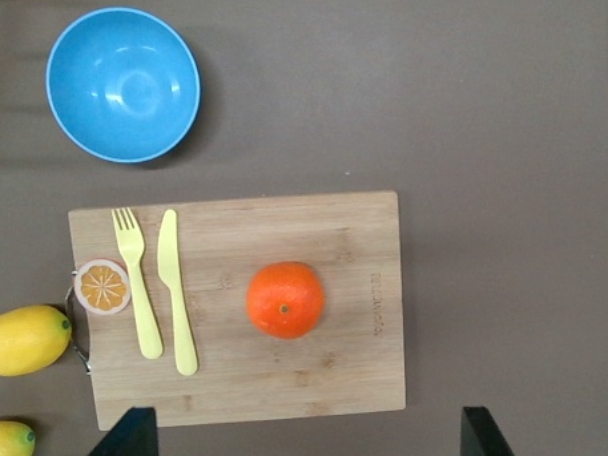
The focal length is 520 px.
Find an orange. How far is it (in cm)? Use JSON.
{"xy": [284, 301], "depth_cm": 47.5}
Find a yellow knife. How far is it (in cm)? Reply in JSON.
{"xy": [169, 250], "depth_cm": 51.9}
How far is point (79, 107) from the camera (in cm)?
47.2
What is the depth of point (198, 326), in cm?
53.4
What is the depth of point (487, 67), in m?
0.519
